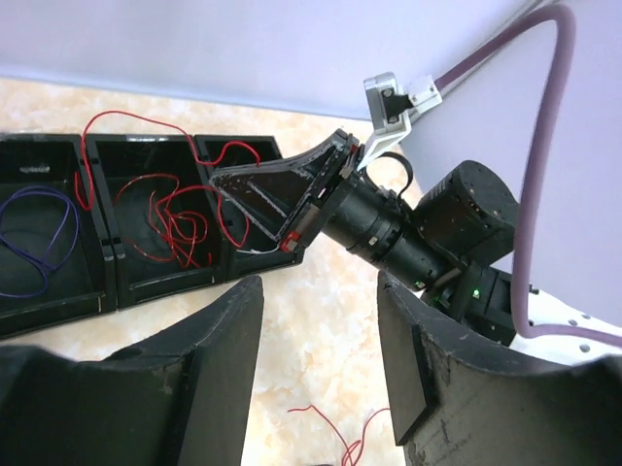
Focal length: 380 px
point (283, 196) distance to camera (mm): 320
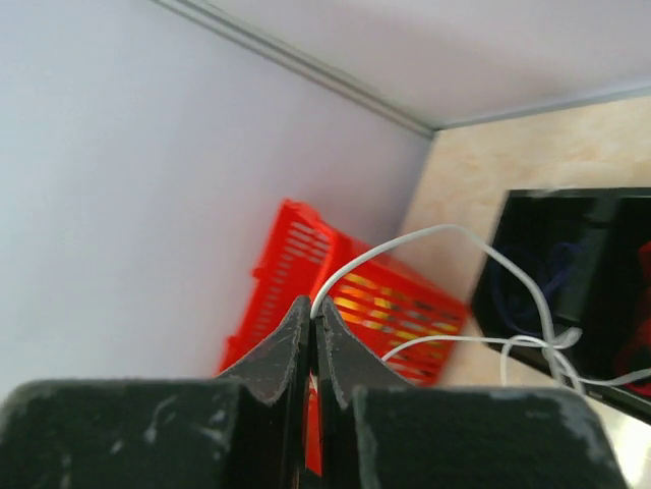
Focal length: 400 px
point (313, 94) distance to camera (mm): 743
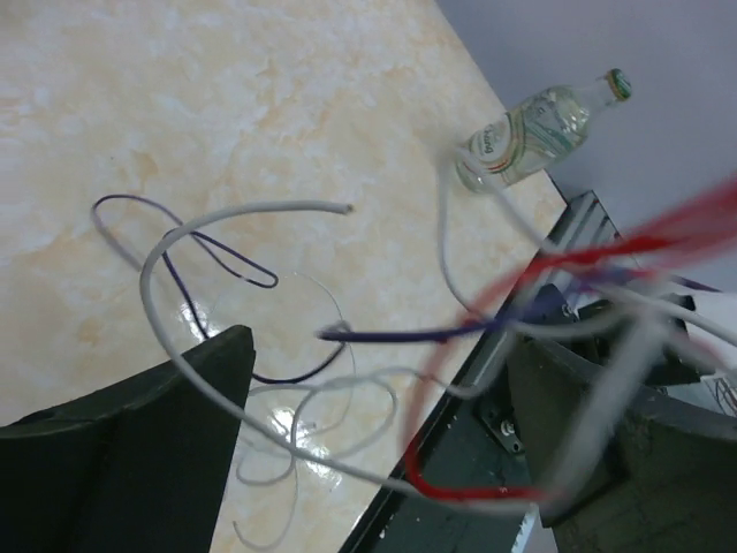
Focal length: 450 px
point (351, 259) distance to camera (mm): 368
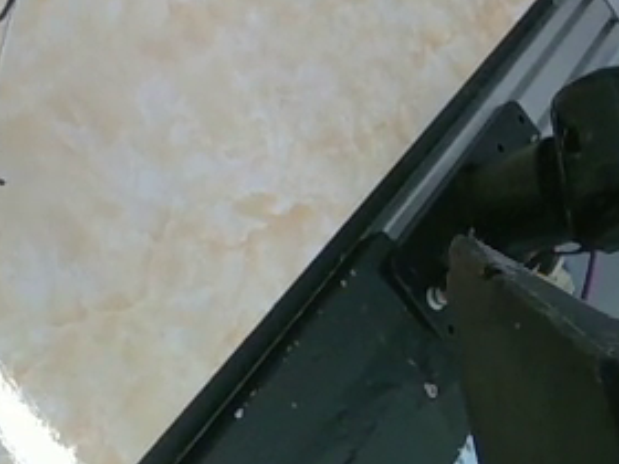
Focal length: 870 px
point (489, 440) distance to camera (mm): 134
